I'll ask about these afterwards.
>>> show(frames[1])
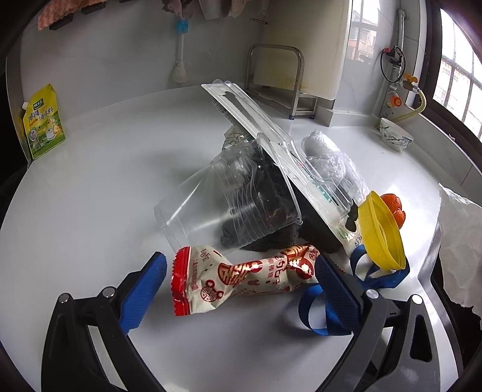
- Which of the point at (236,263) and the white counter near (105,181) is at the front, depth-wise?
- The nearer one is the point at (236,263).
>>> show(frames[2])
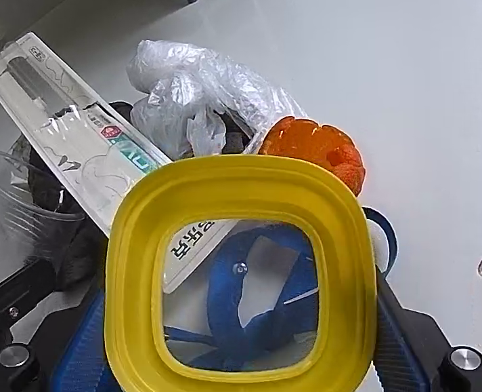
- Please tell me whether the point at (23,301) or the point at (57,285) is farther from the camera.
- The point at (57,285) is the more distant one.
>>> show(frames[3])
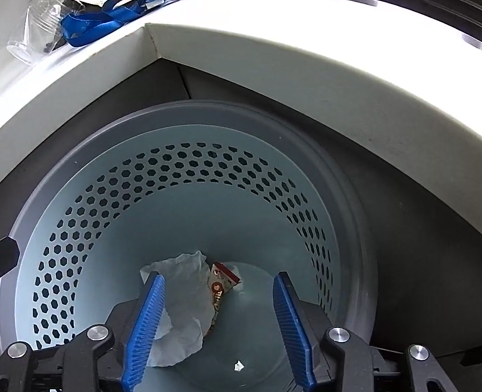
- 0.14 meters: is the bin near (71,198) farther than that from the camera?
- yes
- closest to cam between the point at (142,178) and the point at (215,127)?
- The point at (215,127), by the look of it.
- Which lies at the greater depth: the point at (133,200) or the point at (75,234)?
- Probably the point at (133,200).
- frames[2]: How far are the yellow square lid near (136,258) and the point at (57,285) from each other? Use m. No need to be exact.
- Just about 0.12 meters.
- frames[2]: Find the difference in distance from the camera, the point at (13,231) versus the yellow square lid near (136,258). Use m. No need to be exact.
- Looks like 0.08 meters.
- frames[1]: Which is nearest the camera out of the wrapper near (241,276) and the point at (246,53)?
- The wrapper near (241,276) is closer.
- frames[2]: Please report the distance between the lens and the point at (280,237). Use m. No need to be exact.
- Maybe 0.19 meters.
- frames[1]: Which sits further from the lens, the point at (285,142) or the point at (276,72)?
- The point at (276,72) is further away.
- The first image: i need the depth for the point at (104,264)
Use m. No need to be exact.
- About 0.12 meters from the camera.
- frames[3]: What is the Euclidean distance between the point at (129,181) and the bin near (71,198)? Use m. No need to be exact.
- Somewhere around 0.06 meters.
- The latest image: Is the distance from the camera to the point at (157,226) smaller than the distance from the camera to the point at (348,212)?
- no
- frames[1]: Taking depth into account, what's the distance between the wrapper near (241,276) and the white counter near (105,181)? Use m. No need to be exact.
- Close to 0.22 meters.
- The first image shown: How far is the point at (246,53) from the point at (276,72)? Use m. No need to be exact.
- My estimate is 0.13 meters.
